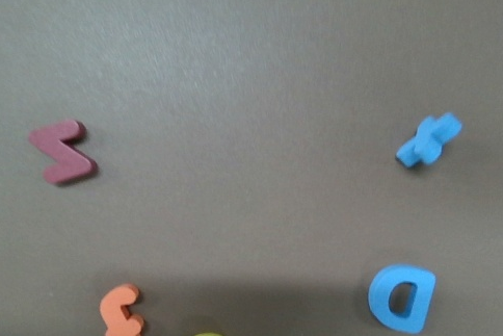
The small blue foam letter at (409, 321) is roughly 29 mm across.
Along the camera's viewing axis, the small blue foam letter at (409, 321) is 193 mm out.
